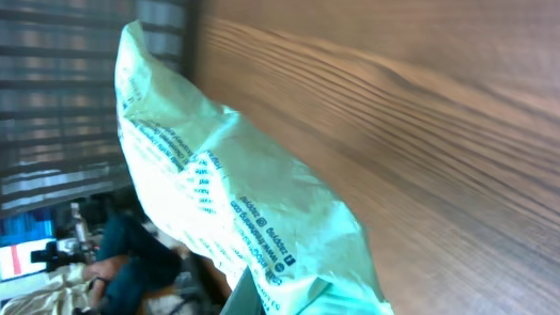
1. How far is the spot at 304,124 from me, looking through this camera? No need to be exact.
32 centimetres.
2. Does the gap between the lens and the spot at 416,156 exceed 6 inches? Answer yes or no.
Yes.
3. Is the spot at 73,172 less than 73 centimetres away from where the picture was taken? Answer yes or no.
Yes.
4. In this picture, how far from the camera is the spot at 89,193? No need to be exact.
50 centimetres.
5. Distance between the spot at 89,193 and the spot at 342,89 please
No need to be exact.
40 centimetres.
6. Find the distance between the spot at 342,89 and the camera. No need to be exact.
27 centimetres.
